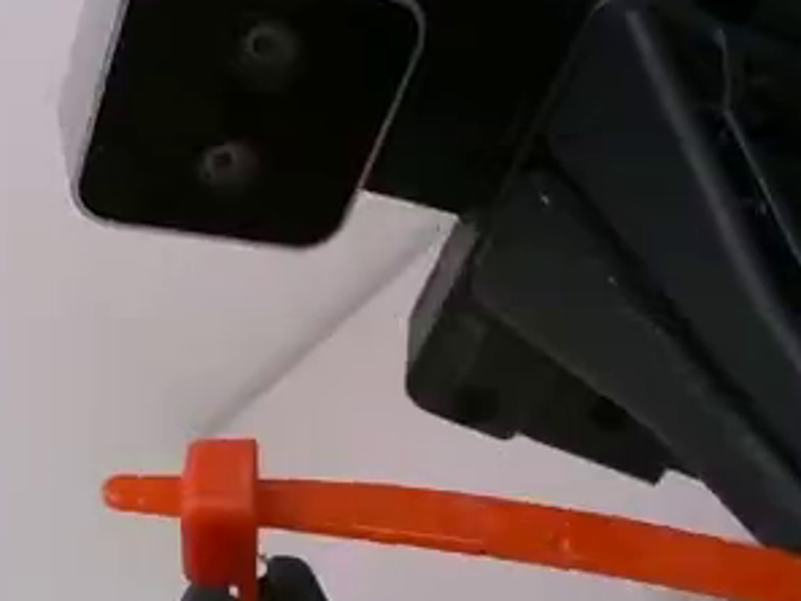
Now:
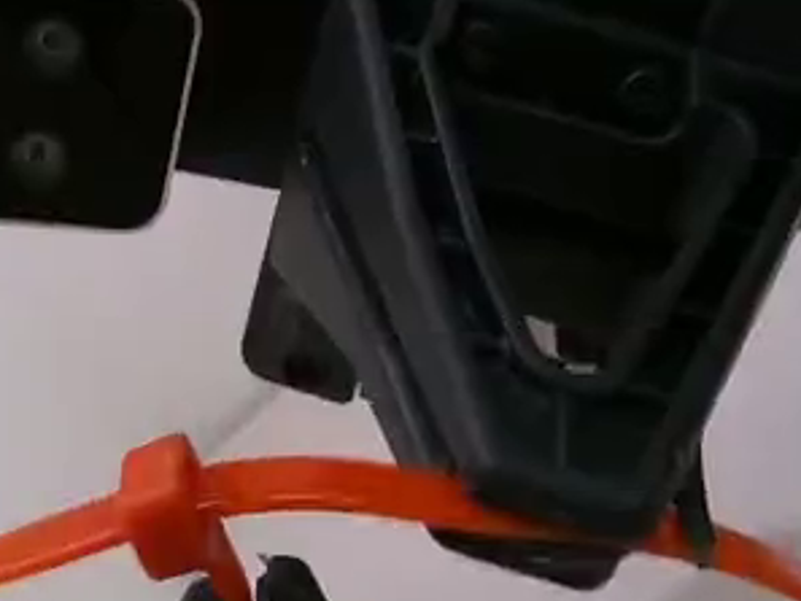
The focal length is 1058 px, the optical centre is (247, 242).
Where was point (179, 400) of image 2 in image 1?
[199, 365]
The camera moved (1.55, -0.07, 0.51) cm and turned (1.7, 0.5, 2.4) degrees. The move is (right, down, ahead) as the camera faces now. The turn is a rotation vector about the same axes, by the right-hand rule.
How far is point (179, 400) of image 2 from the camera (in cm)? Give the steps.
Same point in image 1: (199, 365)
Lens distortion: small
With the camera's turn undone = (199, 365) rotated by (-1.7, -0.5, -2.4) degrees = (195, 399)
Disparity in x = 195 − 179 = 16 px
Pixels from centre = 195 − 247 = -52 px
Depth = (focal length × move right − pixels from centre × move ahead) / disparity = (1058 × 1.55 − (-52) × 0.51) / 16 = (1639.9 − (-26.52)) / 16 = 1666.42 / 16 = 104.2 cm
